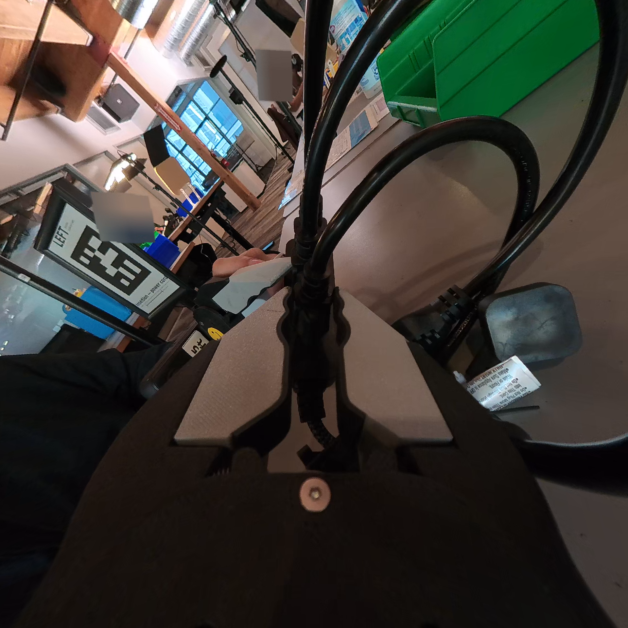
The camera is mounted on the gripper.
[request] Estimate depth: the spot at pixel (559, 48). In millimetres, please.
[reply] 243mm.
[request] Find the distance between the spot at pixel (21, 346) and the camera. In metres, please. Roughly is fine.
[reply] 3.03m.
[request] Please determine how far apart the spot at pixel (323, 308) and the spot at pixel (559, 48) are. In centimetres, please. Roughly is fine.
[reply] 35cm.
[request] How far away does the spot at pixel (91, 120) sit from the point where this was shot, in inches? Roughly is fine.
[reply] 176in.
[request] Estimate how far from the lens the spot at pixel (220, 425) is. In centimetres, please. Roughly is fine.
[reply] 7cm.
